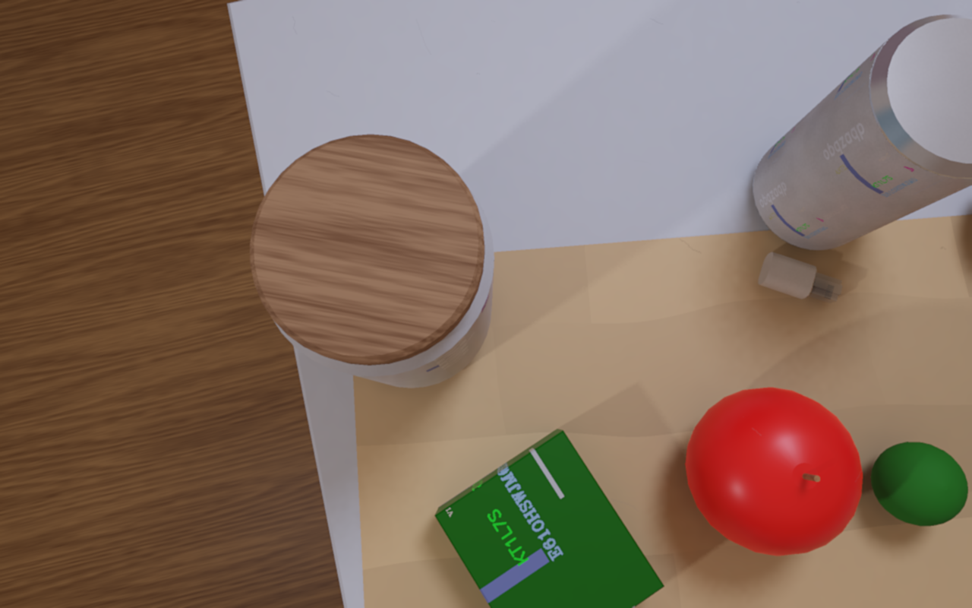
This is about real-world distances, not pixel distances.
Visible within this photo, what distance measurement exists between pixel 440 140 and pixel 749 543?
256 millimetres

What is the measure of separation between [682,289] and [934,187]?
0.128 metres

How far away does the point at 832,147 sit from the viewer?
0.932 feet

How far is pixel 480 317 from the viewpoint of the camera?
246mm

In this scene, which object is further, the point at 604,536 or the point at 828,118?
the point at 604,536

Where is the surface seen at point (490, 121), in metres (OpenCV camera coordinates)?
(0.002, -0.103, 0.378)

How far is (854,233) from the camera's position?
327mm

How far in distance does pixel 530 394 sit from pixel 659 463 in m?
0.076

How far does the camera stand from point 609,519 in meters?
0.315

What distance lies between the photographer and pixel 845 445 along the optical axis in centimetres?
28.8

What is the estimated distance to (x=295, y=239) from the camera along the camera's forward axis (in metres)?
0.218

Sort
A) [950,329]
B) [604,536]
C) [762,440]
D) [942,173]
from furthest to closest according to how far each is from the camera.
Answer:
[950,329] > [604,536] > [762,440] > [942,173]

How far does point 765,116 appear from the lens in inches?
14.90

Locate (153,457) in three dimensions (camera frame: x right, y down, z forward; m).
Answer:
(-0.545, 0.251, 1.100)

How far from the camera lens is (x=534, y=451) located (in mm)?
320

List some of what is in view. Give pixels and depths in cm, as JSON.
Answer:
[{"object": "box", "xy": [547, 535], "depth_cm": 31.4}, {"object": "jar", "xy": [376, 261], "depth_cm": 21.7}]

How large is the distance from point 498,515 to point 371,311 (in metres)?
0.146

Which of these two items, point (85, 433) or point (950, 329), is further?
point (85, 433)
